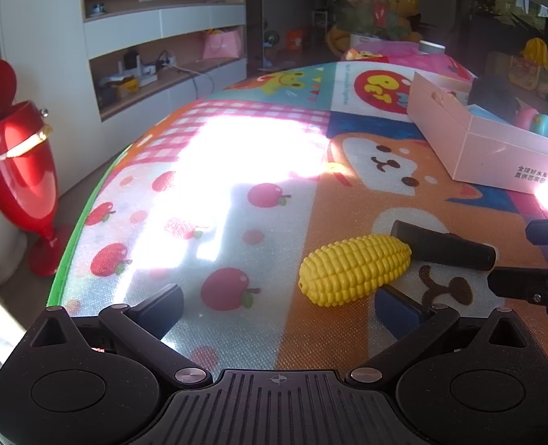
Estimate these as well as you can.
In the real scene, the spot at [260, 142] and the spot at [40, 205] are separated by 78.0 centimeters, point to point.
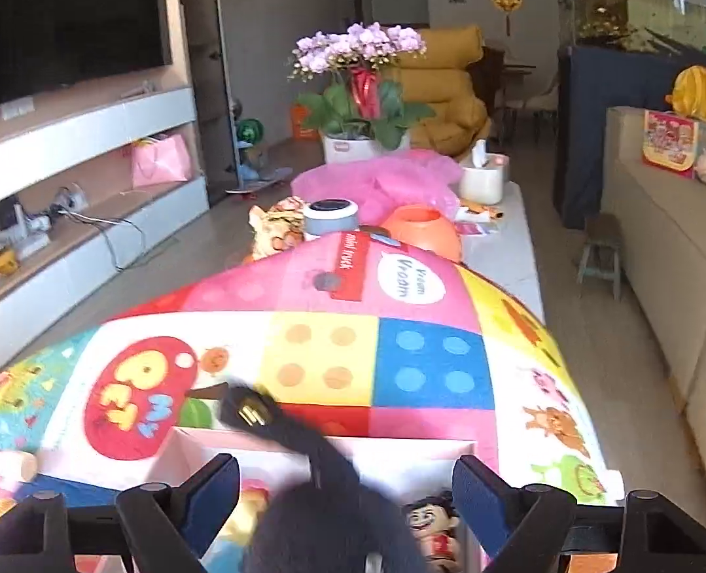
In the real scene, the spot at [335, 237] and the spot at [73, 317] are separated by 161.5 centimeters, point to point.
